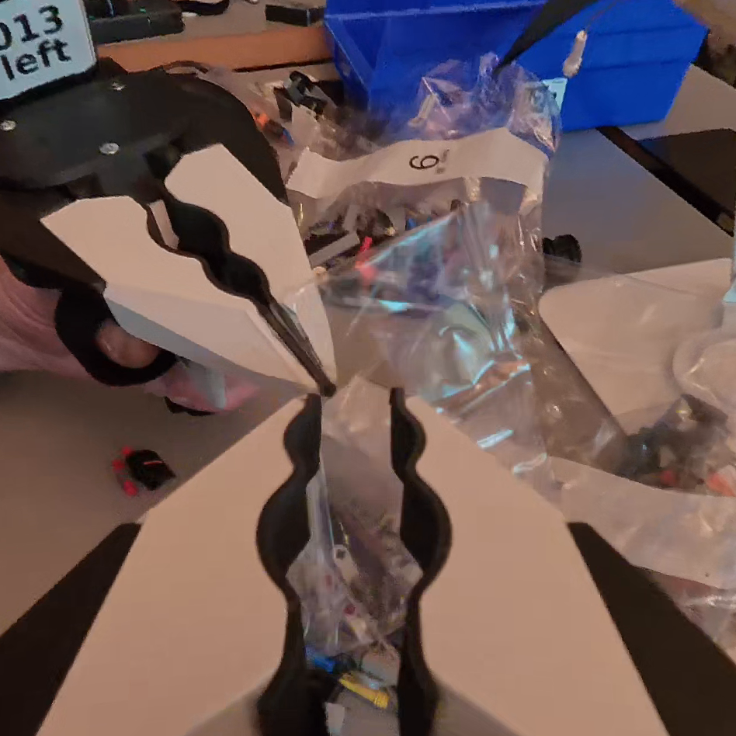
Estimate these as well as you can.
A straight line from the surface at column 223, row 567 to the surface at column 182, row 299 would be 98 mm long.
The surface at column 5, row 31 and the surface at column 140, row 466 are 176 mm apart.
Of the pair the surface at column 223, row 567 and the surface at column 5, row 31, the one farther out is the surface at column 5, row 31.
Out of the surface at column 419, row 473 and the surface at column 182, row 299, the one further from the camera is the surface at column 182, row 299.
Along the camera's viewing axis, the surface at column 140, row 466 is 299 mm out.
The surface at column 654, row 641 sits 72 mm from the camera.
